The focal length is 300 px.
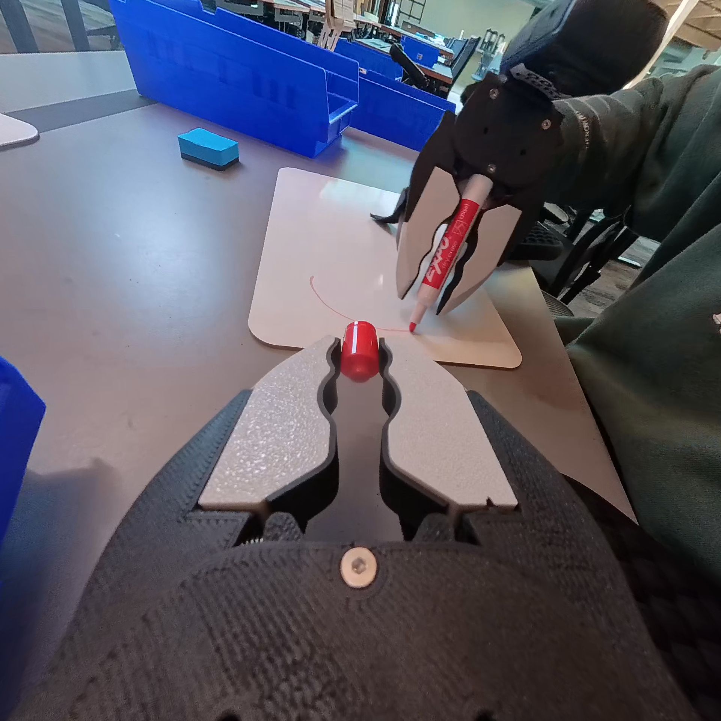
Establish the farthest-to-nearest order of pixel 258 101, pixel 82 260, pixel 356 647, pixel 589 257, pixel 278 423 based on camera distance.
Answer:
pixel 589 257 > pixel 258 101 > pixel 82 260 > pixel 278 423 > pixel 356 647

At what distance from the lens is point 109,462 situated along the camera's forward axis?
13.9cm

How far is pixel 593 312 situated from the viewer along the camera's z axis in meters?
1.983

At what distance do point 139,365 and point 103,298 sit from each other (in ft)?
0.206

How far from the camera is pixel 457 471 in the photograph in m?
0.070

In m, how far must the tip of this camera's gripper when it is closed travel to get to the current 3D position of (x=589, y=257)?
1.117

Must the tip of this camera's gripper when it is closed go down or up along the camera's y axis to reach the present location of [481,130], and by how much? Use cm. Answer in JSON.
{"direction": "up", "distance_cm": 14.4}

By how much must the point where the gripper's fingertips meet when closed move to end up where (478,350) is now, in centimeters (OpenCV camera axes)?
(10.2, 0.0, 11.6)

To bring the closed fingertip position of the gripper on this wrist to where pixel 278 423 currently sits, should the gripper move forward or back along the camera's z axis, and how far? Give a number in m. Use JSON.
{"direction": "back", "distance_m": 0.062}

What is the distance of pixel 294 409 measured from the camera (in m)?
0.087

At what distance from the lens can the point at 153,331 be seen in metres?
0.190

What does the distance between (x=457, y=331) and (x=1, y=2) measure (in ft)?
8.710

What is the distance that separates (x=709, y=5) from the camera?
14.029 ft

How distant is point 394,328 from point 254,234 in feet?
0.538

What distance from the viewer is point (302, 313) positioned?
23.3 cm

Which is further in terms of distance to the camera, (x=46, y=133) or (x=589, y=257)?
(x=589, y=257)

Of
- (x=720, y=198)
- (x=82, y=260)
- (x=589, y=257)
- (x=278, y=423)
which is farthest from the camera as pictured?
(x=589, y=257)

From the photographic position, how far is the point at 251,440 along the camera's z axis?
0.255ft

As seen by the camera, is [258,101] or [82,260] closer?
[82,260]

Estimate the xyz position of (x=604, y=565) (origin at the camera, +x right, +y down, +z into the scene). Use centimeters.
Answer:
(4.4, 3.7, 5.4)

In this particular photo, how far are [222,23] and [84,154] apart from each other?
16.50 inches

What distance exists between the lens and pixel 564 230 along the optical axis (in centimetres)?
112.4

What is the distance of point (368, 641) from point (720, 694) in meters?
0.200

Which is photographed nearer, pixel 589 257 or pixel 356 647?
pixel 356 647

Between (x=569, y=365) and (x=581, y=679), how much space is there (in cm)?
29.9

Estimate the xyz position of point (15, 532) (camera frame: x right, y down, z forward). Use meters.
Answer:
(-0.133, 0.066, 0.116)

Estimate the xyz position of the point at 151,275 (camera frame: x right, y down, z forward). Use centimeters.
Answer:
(-15.2, -6.2, 22.0)
